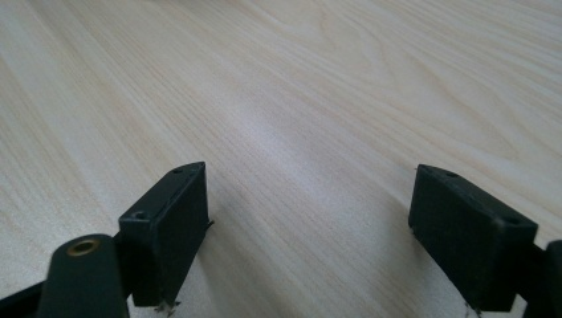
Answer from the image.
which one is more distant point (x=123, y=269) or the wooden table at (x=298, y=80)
the wooden table at (x=298, y=80)

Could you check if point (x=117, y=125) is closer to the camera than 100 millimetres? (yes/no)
no

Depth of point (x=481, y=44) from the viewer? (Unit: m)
approx. 0.153 metres

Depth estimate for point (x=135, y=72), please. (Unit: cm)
approx. 14.1 centimetres

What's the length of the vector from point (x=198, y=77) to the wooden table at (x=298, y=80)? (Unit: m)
approx. 0.049 metres

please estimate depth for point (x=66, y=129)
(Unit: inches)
approx. 4.9 inches

